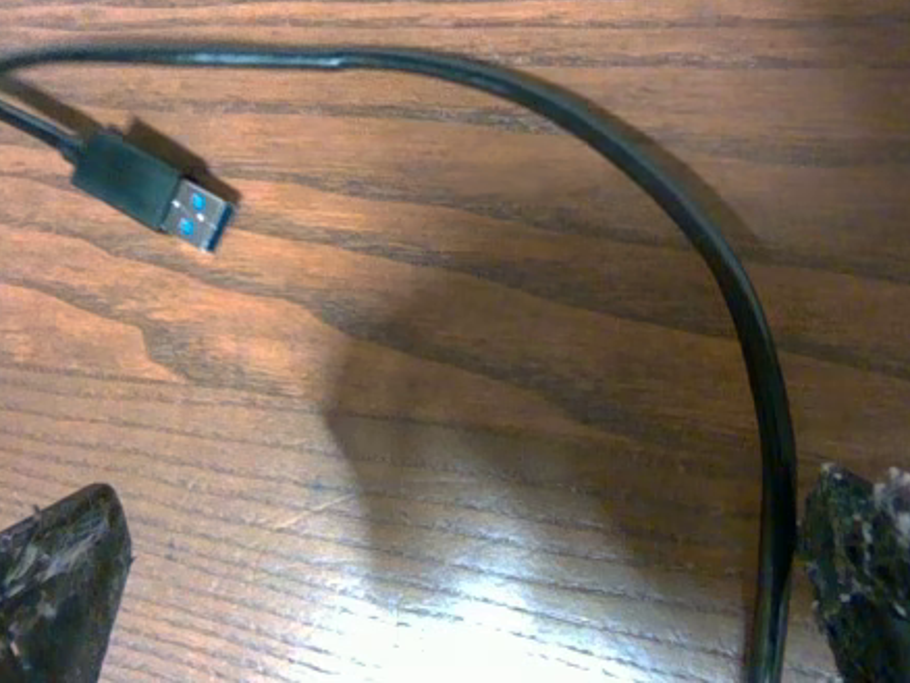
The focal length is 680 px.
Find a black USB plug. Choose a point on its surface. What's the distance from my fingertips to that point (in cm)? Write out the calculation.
Where the fingertips would meet: pixel (447, 553), depth ≈ 9.5 cm
Black USB plug: pixel (125, 175), depth ≈ 15.6 cm
Ahead = object depth - fingertip depth = 15.6 - 9.5 = 6.1 cm
Right of the fingertips ≈ -7.5 cm
Down from the fingertips ≈ -6.5 cm
Distance = √(ahead² + right² + down²) = √(6.1² + (-7.5)² + (-6.5)²) = 11.6 cm
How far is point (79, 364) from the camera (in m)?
0.159
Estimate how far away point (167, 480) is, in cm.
14.8
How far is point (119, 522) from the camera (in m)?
0.094
